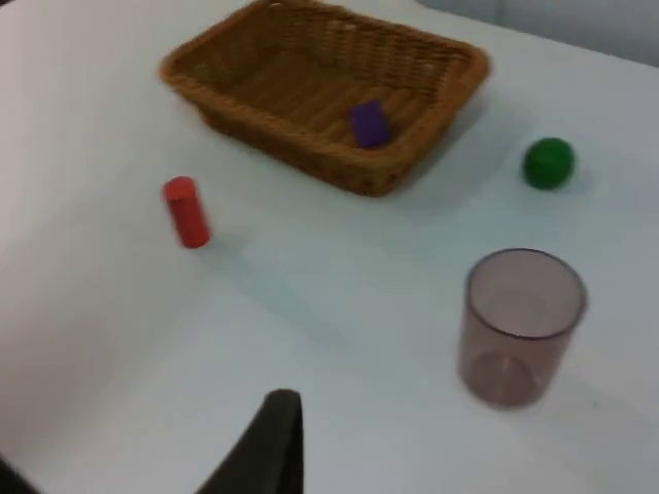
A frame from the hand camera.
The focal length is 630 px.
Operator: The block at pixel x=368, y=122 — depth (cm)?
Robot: Maybe 60.0 cm.
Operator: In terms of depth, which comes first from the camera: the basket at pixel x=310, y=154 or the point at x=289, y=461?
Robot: It's the point at x=289, y=461.
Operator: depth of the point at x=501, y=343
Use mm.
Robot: Its depth is about 367 mm.
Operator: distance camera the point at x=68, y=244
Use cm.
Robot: Its depth is about 56.6 cm.
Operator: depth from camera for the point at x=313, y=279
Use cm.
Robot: It's 51.8 cm away.
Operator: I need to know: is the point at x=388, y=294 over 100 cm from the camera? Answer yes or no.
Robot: no
